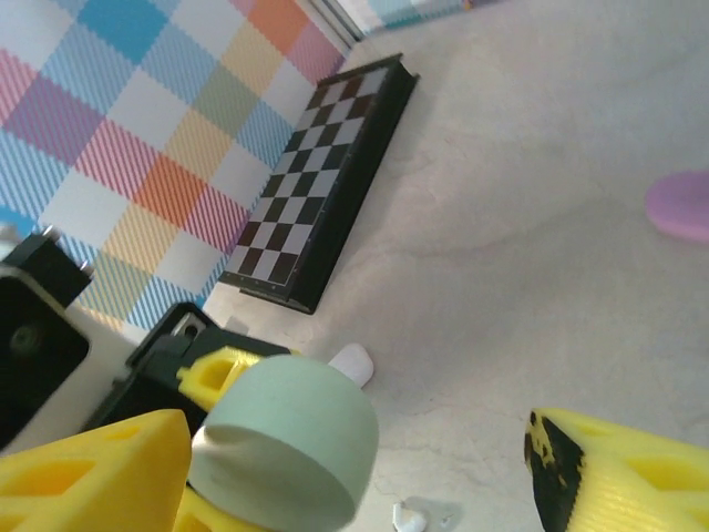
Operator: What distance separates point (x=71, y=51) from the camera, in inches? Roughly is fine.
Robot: 23 inches
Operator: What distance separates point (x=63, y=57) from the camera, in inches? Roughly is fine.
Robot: 23 inches
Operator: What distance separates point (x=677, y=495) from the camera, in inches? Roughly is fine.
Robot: 2 inches
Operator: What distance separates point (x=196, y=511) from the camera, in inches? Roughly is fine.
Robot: 4 inches
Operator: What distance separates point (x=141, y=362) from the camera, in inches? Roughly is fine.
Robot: 6 inches
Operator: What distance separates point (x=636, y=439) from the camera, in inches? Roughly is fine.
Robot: 3 inches
